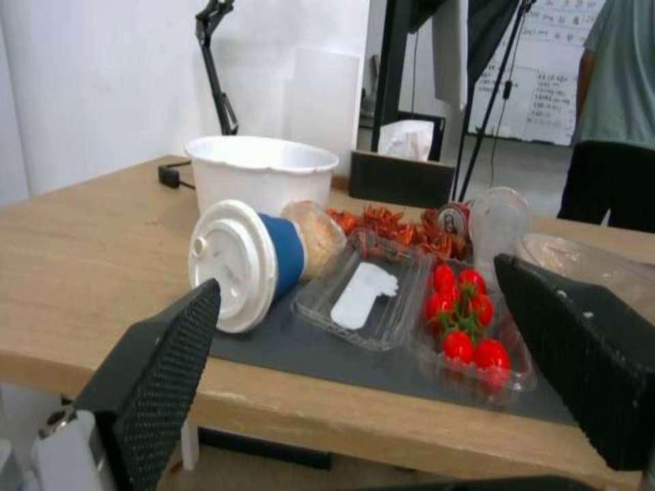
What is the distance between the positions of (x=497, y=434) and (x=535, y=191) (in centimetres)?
312.4

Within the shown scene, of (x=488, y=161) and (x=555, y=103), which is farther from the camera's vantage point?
(x=488, y=161)

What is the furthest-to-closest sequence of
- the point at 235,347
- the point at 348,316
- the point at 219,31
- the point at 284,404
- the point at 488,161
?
the point at 488,161 → the point at 219,31 → the point at 348,316 → the point at 235,347 → the point at 284,404

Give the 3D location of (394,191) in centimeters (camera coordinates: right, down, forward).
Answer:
(14.3, -9.9, 73.1)

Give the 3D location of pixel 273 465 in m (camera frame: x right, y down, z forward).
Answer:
(-0.178, 0.517, 1.075)

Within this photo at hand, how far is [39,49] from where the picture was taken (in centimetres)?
82.4

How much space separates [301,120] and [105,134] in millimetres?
532

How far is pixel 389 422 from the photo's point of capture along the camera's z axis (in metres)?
0.238

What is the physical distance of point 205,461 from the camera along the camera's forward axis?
3.474 feet

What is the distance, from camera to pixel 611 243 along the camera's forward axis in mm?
664

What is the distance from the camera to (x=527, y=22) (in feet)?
7.284

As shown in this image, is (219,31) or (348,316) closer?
(348,316)

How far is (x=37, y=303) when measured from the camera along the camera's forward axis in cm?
30.2

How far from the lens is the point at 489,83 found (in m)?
2.351

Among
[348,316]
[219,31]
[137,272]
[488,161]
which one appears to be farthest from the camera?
[488,161]

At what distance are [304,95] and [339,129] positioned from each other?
10.0 centimetres

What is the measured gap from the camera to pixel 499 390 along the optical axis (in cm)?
24.7

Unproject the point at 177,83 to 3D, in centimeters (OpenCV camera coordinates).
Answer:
(-37.7, -31.5, 81.7)

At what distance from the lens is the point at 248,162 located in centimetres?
57.7

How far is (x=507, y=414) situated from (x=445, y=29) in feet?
4.330

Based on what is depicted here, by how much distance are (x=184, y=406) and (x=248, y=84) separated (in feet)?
2.613

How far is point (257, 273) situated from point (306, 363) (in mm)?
69

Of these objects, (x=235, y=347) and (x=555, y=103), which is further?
(x=555, y=103)
